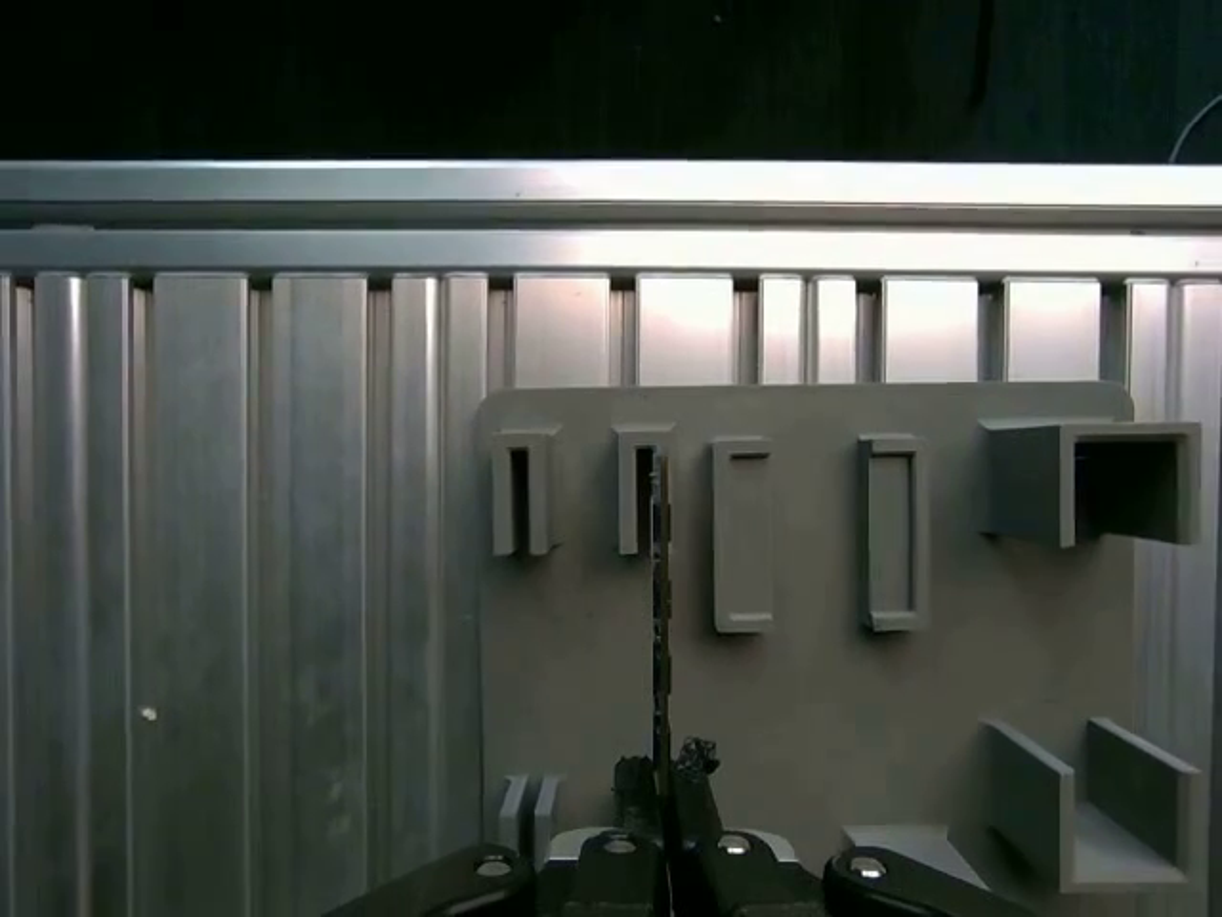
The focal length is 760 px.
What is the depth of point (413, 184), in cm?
24.1
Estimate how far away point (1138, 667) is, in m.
0.243
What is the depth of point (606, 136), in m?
1.053
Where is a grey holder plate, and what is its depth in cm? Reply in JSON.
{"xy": [842, 721], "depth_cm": 23.8}
